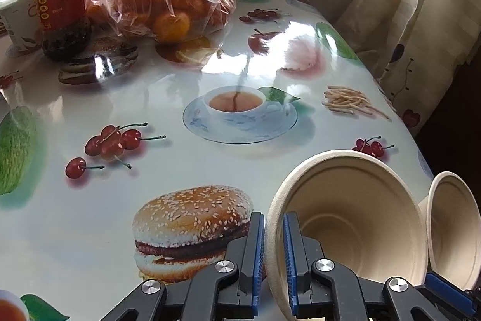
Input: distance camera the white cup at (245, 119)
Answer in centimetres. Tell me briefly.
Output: I'd estimate 21.3 centimetres.
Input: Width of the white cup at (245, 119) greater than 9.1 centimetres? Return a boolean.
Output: false
